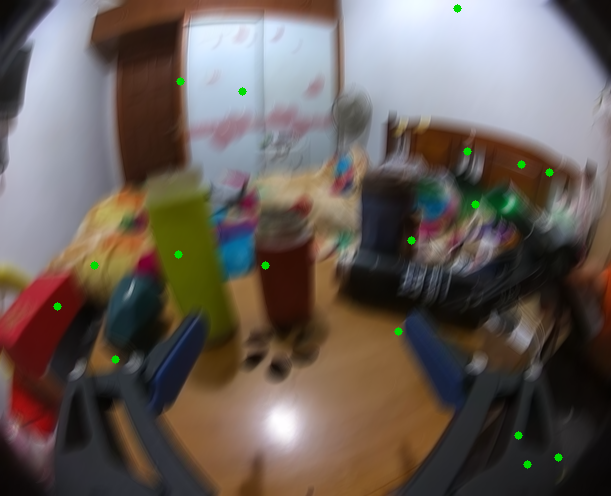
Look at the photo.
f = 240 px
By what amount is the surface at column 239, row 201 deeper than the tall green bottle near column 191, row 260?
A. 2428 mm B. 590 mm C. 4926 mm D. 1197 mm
B. 590 mm
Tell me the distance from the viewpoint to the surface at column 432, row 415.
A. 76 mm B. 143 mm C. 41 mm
B. 143 mm
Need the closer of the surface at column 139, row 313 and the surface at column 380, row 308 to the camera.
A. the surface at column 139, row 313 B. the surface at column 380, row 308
A. the surface at column 139, row 313
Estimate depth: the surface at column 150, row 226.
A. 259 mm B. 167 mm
B. 167 mm
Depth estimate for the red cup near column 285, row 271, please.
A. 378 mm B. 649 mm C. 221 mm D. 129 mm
C. 221 mm
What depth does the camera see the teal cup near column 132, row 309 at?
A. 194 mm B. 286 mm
A. 194 mm
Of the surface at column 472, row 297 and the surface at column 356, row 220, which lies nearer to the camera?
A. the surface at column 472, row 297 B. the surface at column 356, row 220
A. the surface at column 472, row 297
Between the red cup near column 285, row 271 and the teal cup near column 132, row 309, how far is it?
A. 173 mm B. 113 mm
A. 173 mm
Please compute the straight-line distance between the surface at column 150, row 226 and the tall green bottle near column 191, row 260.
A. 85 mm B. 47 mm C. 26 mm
B. 47 mm
